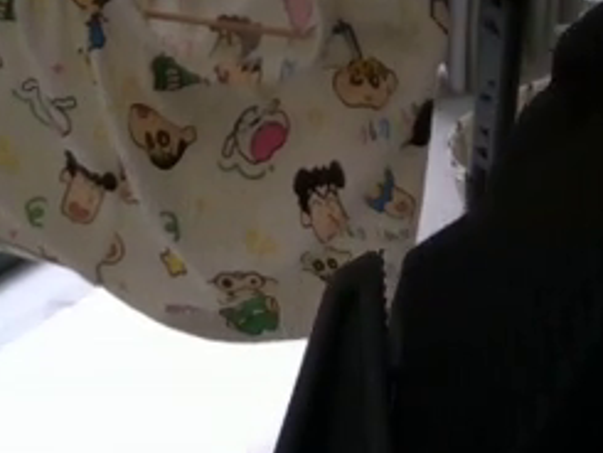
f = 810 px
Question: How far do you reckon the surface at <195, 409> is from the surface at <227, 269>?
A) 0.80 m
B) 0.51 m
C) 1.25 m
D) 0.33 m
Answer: A

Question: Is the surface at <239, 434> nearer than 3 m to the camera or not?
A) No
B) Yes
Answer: B

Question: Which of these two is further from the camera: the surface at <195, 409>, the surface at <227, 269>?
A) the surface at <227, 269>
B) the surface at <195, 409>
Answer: B

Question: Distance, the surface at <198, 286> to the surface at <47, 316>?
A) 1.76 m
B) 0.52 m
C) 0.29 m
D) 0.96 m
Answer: D

